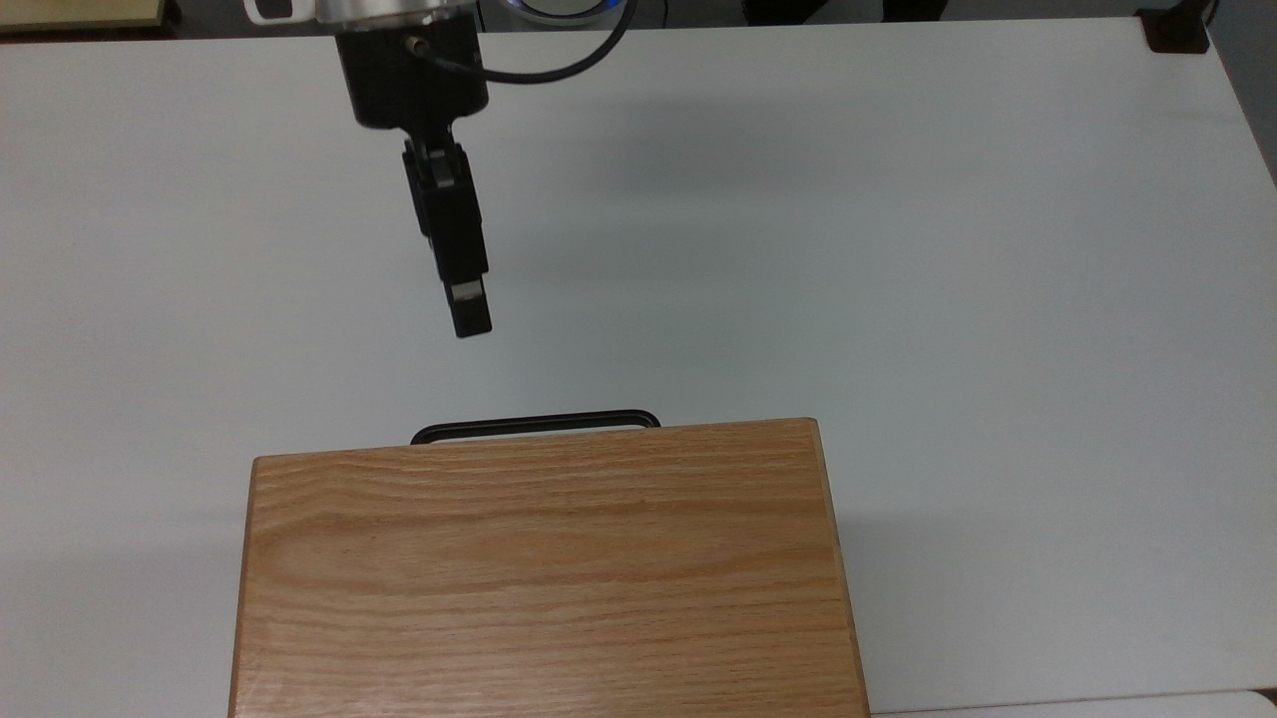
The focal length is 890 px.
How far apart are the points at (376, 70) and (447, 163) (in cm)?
5.8
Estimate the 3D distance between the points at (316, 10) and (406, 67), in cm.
5.4
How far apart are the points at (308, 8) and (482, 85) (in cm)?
9.5
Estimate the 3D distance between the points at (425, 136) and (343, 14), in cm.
7.0
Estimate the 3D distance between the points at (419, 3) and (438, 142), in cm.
7.0
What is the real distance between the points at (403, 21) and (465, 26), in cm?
4.2
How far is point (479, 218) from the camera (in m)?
0.507
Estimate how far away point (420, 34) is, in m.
0.502
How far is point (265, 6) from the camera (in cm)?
48.3
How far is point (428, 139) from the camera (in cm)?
47.6
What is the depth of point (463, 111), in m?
0.482
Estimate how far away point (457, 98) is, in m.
0.477
